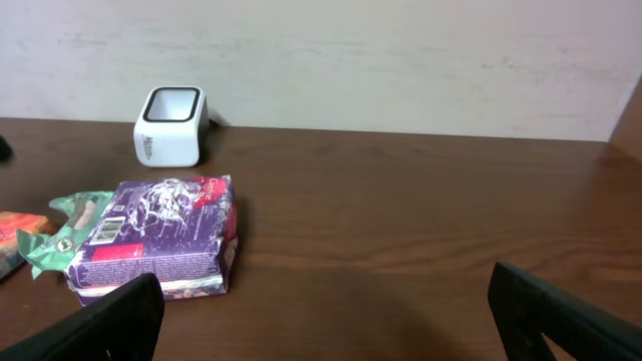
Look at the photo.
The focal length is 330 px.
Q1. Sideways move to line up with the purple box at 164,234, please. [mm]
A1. Left by 129 mm.

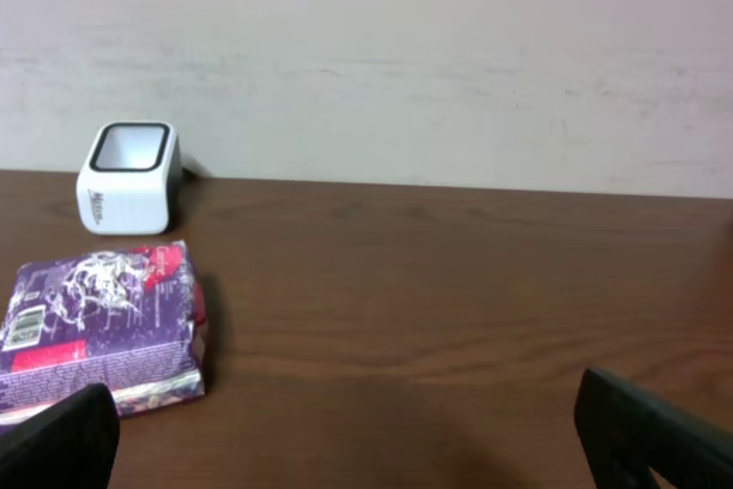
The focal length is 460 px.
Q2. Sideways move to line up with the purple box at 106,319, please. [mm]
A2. Left by 140 mm.

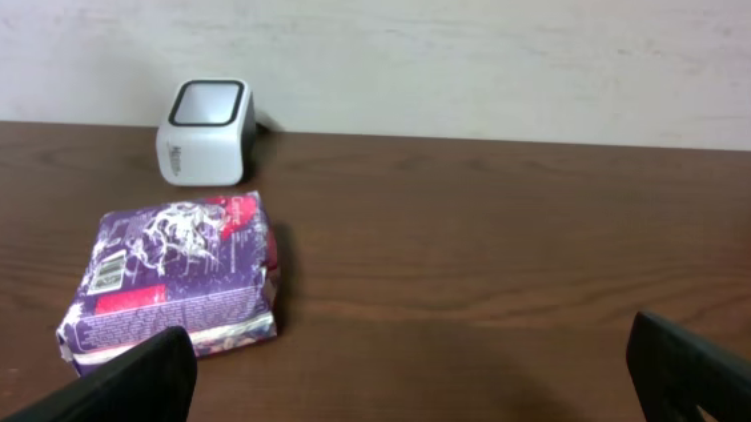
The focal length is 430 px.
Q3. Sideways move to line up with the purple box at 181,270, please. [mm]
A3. Left by 139 mm.

